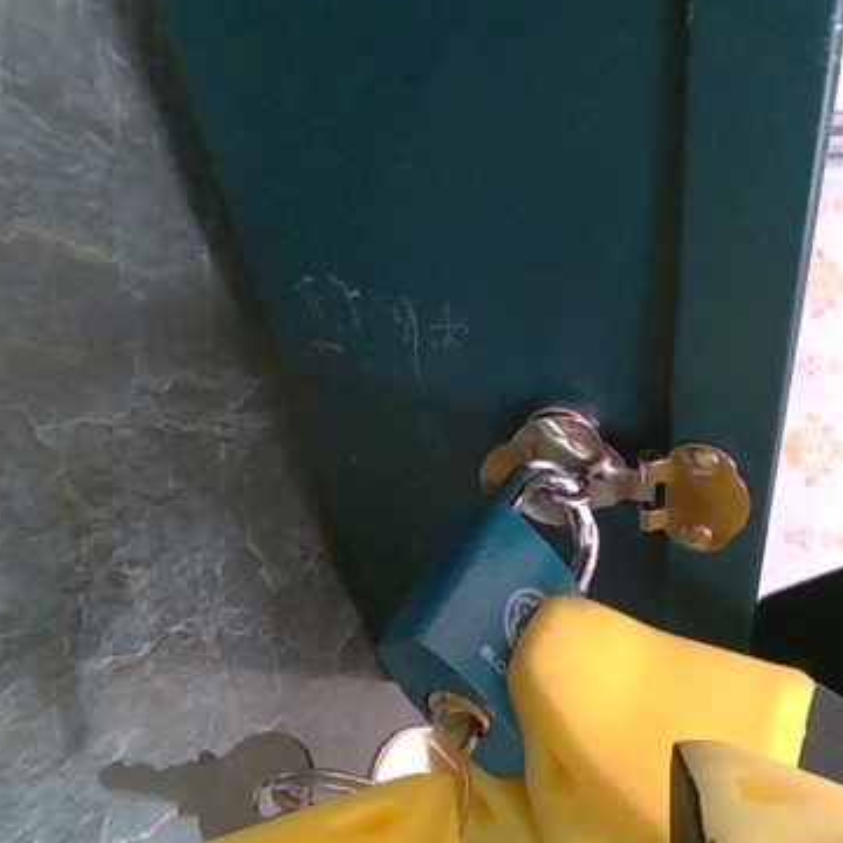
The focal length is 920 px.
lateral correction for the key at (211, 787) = 5.4 cm left.
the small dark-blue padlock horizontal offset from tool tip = 1.3 cm left.
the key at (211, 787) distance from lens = 14.1 cm.
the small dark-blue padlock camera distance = 10.7 cm.
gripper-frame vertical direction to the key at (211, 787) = Down.
